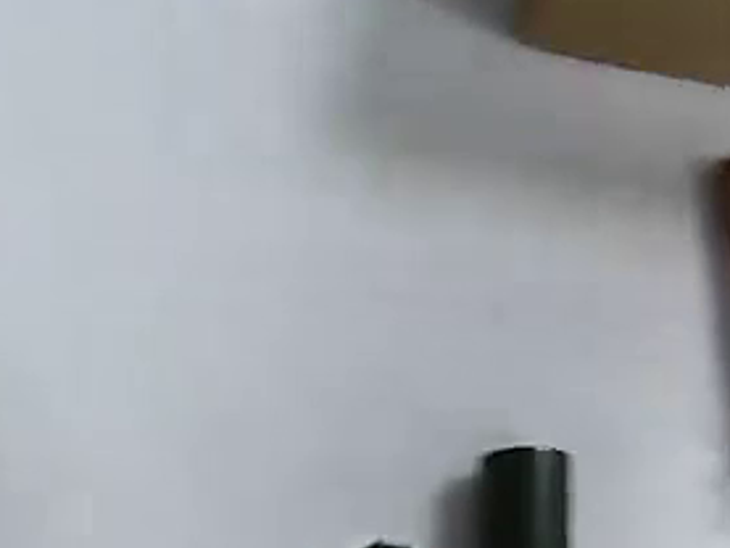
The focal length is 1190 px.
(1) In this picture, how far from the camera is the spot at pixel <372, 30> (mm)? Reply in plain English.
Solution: Along the camera's viewing axis, the spot at pixel <372, 30> is 264 mm out.
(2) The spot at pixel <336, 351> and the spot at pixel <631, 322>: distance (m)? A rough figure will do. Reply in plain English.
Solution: Measured point to point, the spot at pixel <336, 351> and the spot at pixel <631, 322> are 0.06 m apart.
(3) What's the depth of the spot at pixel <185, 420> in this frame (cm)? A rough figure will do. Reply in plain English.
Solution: Along the camera's viewing axis, the spot at pixel <185, 420> is 23 cm out.
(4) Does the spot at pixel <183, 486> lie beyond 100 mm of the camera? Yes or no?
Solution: Yes
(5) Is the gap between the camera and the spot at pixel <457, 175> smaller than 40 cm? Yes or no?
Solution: Yes
